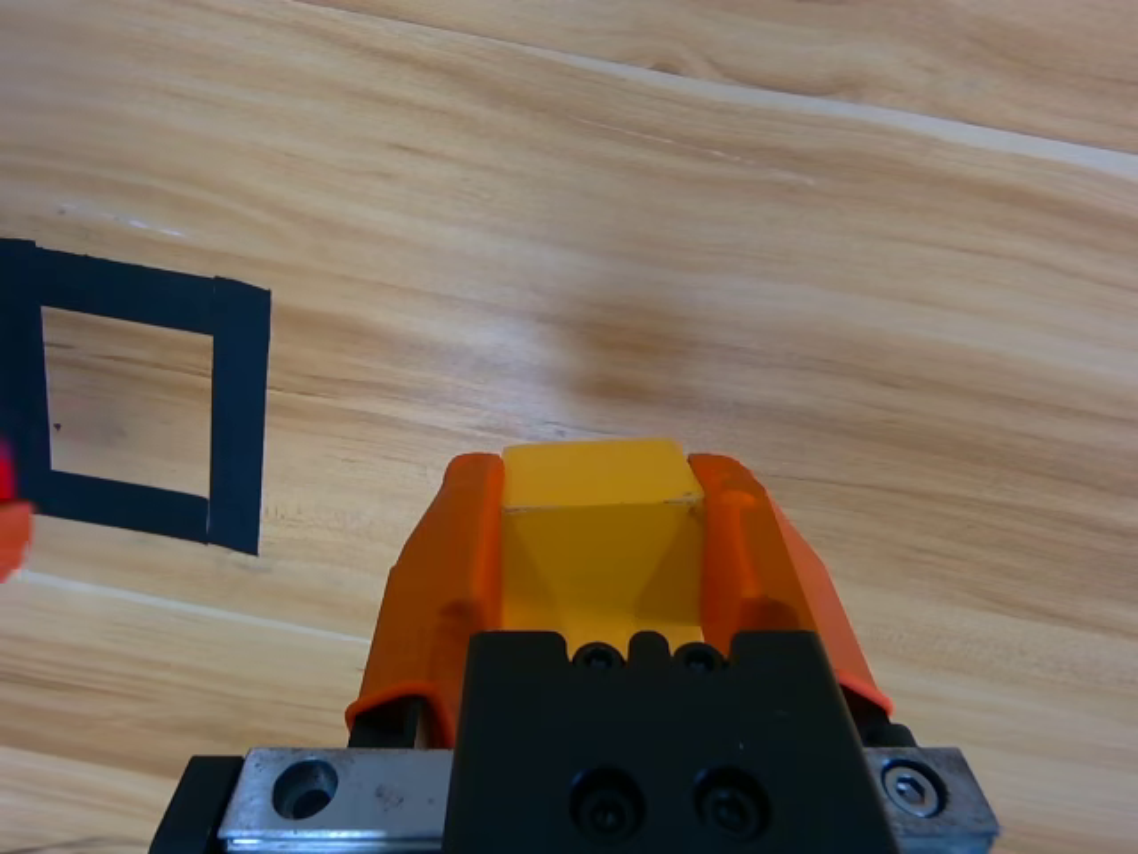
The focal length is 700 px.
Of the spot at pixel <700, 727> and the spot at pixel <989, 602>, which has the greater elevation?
spot at pixel <700, 727>
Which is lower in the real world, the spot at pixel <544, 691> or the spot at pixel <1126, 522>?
spot at pixel <1126, 522>
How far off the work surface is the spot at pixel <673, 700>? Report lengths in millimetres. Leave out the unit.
170
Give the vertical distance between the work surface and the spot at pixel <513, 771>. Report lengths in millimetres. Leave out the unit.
179
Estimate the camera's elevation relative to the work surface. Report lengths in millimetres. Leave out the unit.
232
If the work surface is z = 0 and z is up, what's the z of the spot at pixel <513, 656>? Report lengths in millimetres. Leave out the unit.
165
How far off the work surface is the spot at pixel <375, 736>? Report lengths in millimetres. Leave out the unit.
163
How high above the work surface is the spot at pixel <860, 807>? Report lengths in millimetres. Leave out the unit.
181
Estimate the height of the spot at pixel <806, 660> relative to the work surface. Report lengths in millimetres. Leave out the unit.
164
